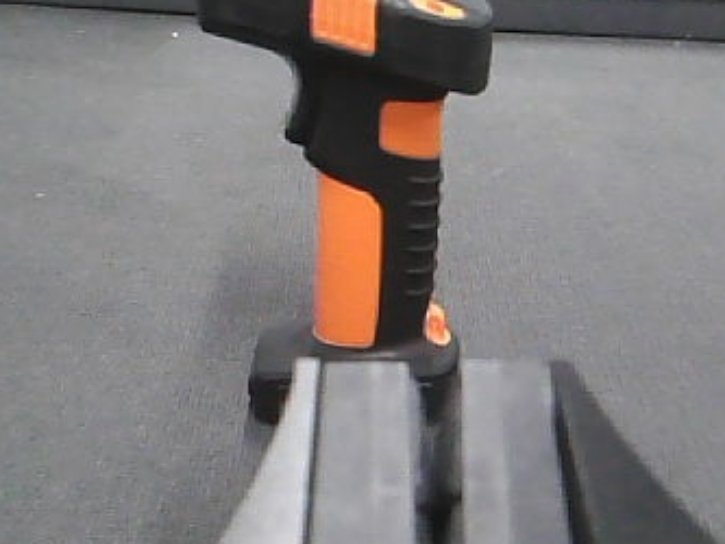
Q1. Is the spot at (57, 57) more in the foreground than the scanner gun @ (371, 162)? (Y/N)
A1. N

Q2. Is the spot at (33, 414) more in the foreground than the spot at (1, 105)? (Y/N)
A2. Y

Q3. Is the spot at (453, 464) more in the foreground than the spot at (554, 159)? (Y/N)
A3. Y

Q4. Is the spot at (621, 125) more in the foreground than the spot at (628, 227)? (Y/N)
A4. N

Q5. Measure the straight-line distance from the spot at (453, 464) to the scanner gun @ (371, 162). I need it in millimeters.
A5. 264 mm

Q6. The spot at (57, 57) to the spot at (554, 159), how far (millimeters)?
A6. 385 mm

